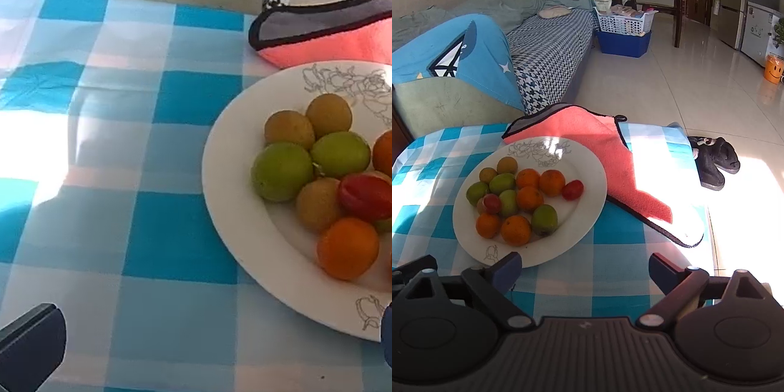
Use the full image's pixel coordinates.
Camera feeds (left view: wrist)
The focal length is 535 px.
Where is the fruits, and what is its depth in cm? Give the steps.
Position in the image: (375, 188)
Endpoints: (362, 219), (377, 174)
Size in pixels = sqrt((377 - 362)^2 + (219 - 174)^2) = 47 px
True size ≈ 2.3 cm
Depth = focal length * true size / size in pixels = 535 * 2.3 / 47 = 26.2 cm
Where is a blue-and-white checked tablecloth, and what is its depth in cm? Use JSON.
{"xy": [53, 188], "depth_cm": 28.9}
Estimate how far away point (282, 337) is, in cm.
23.5
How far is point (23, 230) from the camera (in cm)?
26.7
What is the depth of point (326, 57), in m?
0.374
